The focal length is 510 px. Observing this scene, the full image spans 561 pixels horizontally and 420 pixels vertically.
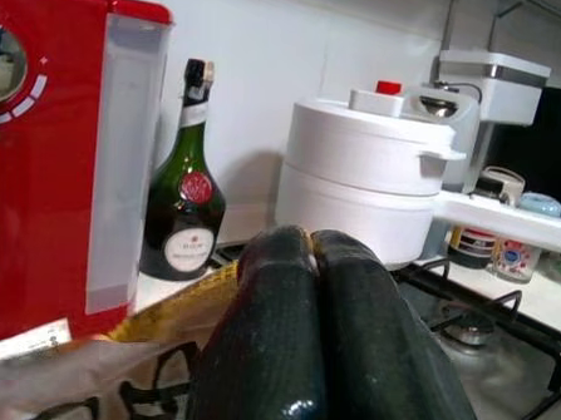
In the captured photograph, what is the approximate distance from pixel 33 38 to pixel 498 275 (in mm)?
694

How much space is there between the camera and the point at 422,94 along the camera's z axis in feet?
2.47

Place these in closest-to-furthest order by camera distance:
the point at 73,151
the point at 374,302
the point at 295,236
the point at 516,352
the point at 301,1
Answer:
the point at 374,302 → the point at 295,236 → the point at 73,151 → the point at 516,352 → the point at 301,1

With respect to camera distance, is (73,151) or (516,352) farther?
(516,352)

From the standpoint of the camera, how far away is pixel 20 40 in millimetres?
261

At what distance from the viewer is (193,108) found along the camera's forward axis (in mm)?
513

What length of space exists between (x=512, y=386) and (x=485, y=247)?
0.34 metres

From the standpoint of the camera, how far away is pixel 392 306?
0.07 meters

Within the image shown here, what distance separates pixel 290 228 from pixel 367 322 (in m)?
0.03

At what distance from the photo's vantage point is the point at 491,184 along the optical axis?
2.495ft

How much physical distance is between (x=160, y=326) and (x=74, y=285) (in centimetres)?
25.3

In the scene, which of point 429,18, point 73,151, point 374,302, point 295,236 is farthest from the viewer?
point 429,18

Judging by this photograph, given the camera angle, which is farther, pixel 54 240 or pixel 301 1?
pixel 301 1

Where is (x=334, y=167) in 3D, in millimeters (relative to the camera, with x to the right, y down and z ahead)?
(55, -44, 523)

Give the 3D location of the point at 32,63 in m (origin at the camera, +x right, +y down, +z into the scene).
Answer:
(-0.134, -0.079, 0.268)

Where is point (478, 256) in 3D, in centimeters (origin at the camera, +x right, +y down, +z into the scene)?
(29.5, 6.9, 76.9)

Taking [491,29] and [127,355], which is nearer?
[127,355]

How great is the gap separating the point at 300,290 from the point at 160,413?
5.2 cm

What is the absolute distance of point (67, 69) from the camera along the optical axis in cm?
28.3

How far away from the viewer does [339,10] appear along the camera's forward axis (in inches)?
29.32

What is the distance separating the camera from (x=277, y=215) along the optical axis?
59.0 cm

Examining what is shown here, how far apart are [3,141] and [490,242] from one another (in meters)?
0.68

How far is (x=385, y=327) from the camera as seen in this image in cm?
6.5
